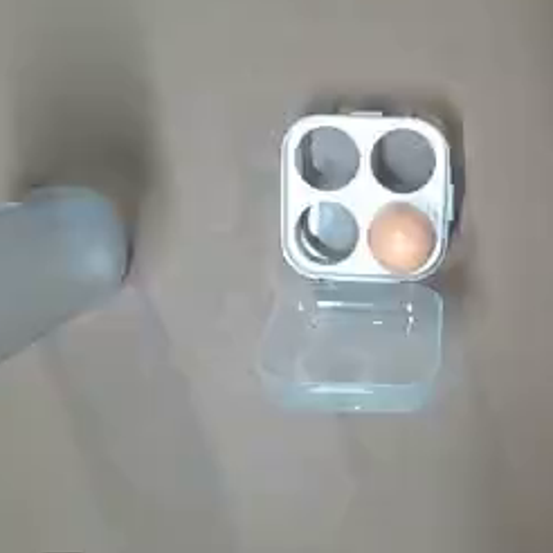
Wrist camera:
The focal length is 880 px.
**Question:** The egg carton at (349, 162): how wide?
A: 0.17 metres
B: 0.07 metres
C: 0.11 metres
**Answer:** C

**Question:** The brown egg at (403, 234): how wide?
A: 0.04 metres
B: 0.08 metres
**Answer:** A

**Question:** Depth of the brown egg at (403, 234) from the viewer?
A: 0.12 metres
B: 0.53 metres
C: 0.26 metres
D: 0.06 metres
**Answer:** B

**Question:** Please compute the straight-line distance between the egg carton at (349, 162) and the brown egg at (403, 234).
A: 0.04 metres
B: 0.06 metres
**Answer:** B

